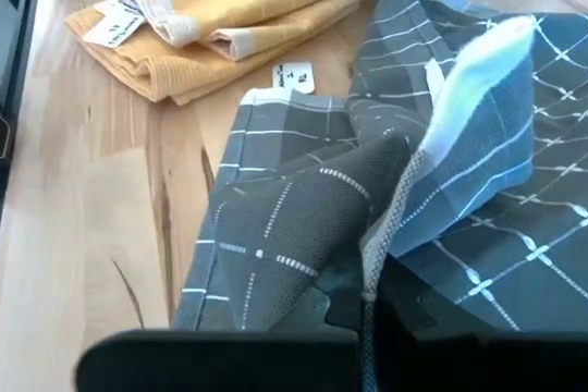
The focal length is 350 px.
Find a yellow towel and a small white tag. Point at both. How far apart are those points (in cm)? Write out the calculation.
Yellow towel: pixel (164, 71), depth: about 26.6 cm
Small white tag: pixel (293, 76), depth: about 30.5 cm
Offset in the image plane: about 9.5 cm
Depth offset = 30.5 - 26.6 = 3.9 cm
Distance = sqrt(offset in the image plane^2 + depth offset^2) = sqrt(9.5^2 + 3.9^2) = 10.3 cm
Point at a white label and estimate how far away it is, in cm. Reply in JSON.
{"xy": [121, 22], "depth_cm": 32.6}
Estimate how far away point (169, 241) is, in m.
0.215
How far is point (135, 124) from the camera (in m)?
0.278
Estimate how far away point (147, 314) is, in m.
0.188
